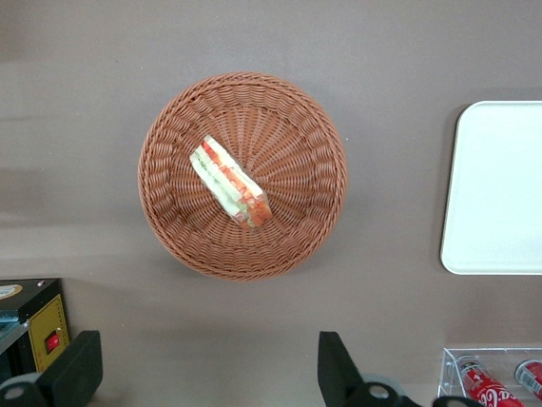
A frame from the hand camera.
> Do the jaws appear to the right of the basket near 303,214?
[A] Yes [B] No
[B]
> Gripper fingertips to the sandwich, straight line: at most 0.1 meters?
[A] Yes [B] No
[B]
